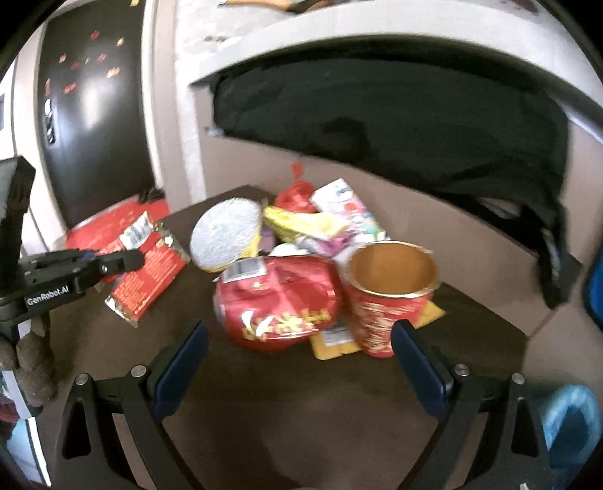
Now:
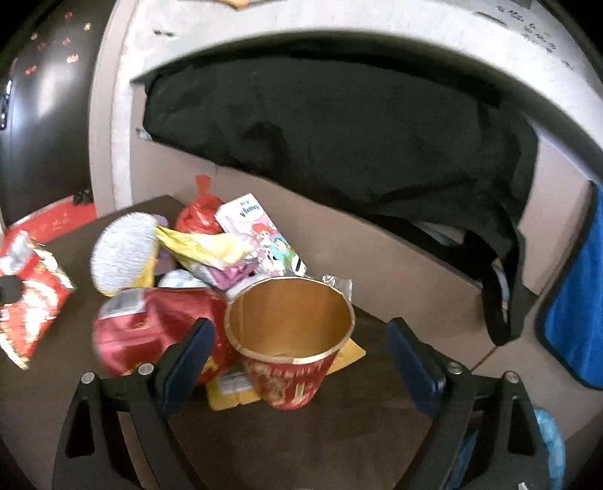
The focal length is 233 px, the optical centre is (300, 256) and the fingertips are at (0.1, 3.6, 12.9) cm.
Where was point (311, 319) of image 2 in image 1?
[406, 275]
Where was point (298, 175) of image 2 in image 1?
[378, 161]
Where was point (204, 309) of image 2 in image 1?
[320, 270]
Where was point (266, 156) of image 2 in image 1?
[347, 145]
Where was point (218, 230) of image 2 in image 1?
[314, 210]
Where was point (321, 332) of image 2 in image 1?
[413, 286]
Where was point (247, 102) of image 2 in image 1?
[322, 99]
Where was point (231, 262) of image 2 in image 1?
[333, 234]
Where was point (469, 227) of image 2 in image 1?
[524, 201]
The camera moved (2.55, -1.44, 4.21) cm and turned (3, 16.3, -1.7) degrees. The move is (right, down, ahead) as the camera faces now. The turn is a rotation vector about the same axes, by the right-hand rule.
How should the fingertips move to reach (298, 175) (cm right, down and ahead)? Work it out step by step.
In image 1: (378, 161)
Lens distortion: too large to triangulate
Depth by eye ≈ 23.3 cm
Right of the camera ≈ -0.2 cm
Down from the camera ≈ -8.4 cm
Offset = (right, down, depth) - fingertips = (-0.2, -8.4, 23.3) - (0.1, 3.6, 12.9) = (-0.3, -12.0, 10.4) cm
If I closed now, would that point be between the fingertips? no
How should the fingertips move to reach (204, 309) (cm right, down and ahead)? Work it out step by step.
In image 1: (320, 270)
Lens distortion: too large to triangulate
Depth by eye ≈ 14.3 cm
Right of the camera ≈ -6.4 cm
Down from the camera ≈ 3.6 cm
Offset = (right, down, depth) - fingertips = (-6.4, 3.6, 14.3) - (0.1, 3.6, 12.9) = (-6.5, 0.0, 1.4) cm
If I closed now, would that point be between the fingertips? no
